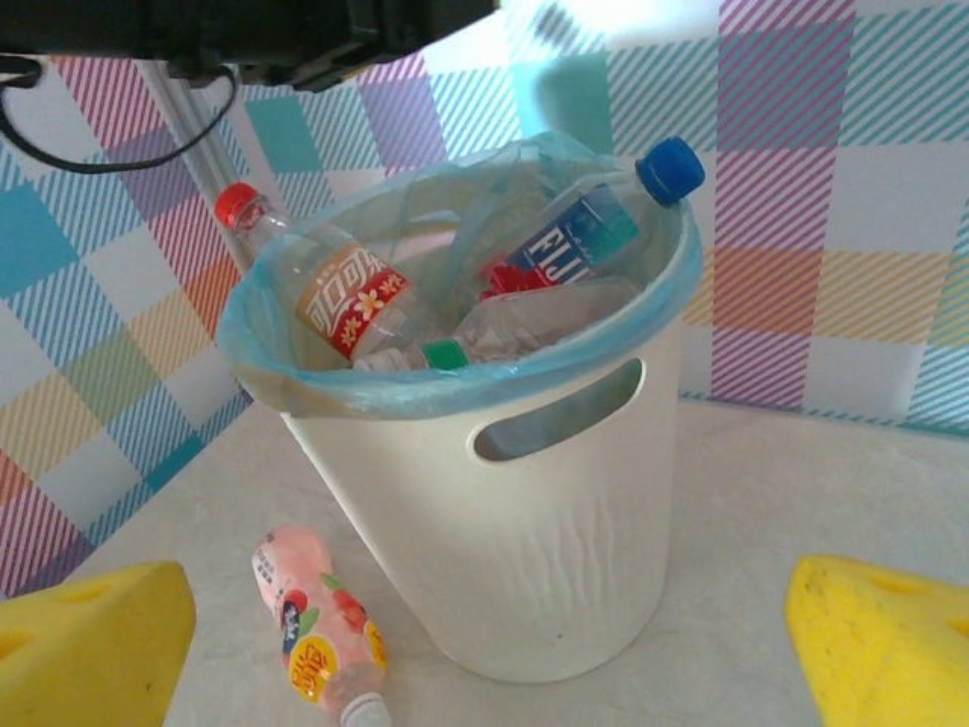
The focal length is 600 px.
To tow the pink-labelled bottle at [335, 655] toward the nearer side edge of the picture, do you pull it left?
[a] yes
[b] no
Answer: a
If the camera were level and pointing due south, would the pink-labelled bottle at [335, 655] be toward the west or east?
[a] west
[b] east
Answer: b
